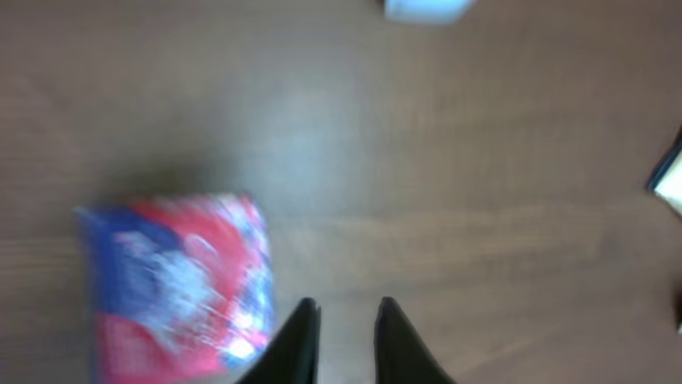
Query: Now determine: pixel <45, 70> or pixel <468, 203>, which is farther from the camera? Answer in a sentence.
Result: Pixel <468, 203> is farther.
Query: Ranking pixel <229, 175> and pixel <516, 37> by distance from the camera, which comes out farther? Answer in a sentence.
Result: Pixel <516, 37> is the more distant one.
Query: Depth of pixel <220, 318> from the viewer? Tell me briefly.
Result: Estimated at 24.8 centimeters.
